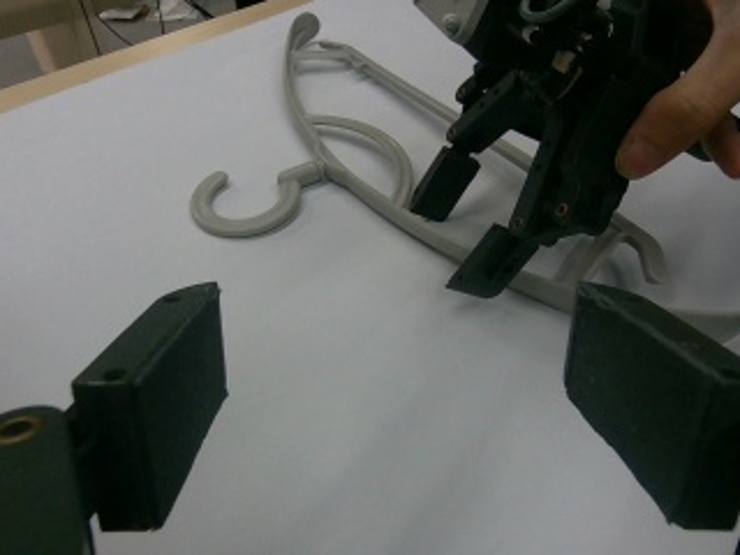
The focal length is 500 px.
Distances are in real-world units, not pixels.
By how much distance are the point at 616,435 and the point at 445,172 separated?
0.197 meters

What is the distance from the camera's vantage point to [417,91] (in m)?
0.379

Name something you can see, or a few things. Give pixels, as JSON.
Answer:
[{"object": "hanger", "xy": [382, 144]}]

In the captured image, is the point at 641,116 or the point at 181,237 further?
the point at 181,237

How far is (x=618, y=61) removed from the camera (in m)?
0.175

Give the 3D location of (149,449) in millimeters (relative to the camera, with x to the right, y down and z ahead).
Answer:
(-30, 24, 68)

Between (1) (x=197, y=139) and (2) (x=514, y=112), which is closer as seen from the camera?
(2) (x=514, y=112)

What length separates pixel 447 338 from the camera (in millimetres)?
233

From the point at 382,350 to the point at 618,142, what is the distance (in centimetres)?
12.6

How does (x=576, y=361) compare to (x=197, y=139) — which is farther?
(x=197, y=139)

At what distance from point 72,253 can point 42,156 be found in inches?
4.33

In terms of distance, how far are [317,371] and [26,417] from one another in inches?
6.19

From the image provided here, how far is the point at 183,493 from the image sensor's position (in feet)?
0.587

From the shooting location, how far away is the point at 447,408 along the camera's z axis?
0.208 m

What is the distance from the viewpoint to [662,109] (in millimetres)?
169

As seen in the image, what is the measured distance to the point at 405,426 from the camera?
0.661 ft

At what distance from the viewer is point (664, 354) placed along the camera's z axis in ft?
0.251

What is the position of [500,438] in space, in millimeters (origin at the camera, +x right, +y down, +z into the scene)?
(51, 64, 199)
